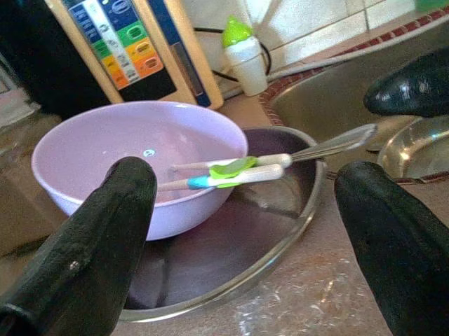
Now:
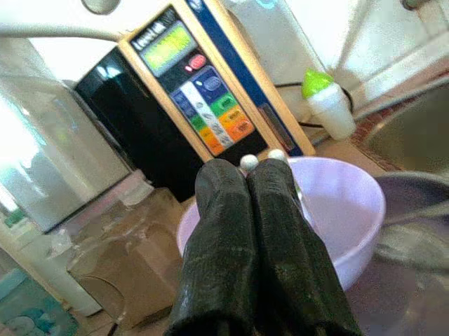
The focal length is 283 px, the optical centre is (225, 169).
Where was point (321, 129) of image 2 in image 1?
[237, 82]
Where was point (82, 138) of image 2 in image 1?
out of view
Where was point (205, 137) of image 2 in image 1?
[108, 67]
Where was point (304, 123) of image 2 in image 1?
[223, 74]
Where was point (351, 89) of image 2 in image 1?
[272, 48]
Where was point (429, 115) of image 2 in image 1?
[330, 87]
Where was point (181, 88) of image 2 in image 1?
[83, 3]
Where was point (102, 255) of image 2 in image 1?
out of view
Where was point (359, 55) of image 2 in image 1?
[285, 15]
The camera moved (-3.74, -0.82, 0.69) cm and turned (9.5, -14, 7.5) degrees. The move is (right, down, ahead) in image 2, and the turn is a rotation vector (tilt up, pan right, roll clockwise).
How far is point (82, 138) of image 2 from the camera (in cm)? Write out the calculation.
In image 1: out of view, so can't triangulate
Depth ~ 30.1 cm
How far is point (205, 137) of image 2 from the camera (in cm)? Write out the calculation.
In image 1: (108, 67)
Lens distortion: small
Corrected for the turn = (108, 67) rotated by (-9.5, 14, -7.5) degrees = (178, 133)
Shift in x = 178 - 205 = -27 px
Pixels from centre = 178 - 225 = -47 px
Depth = (focal length * move right - pixels from centre * move ahead) / shift = (283 * (-3.74) - (-47) * 0.69) / (-27) = (-1058.42 - (-32.43)) / (-27) = -1025.99 / (-27) = 38.0 cm
